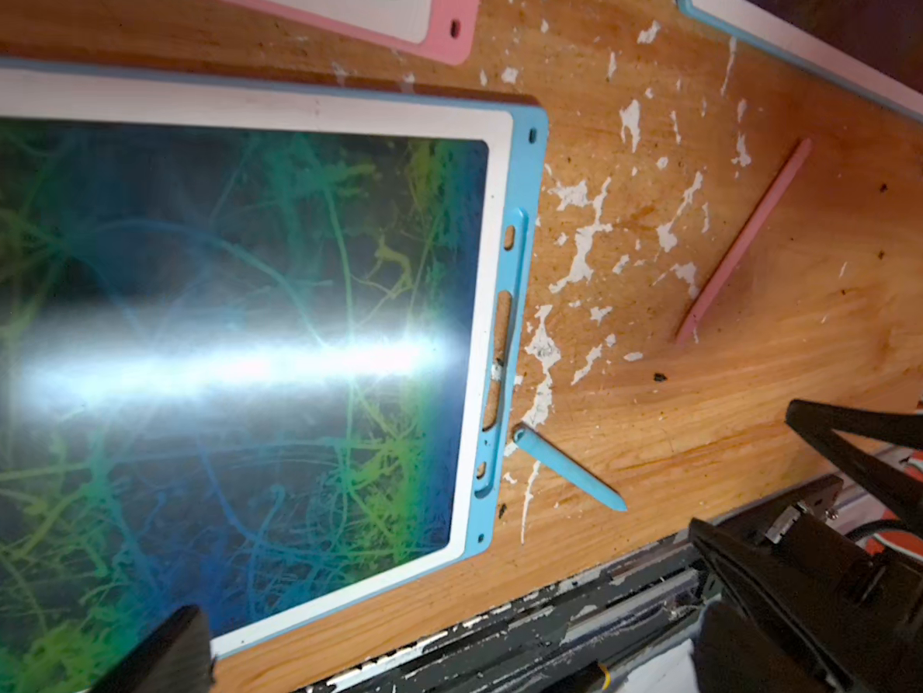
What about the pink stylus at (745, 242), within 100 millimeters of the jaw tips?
No.
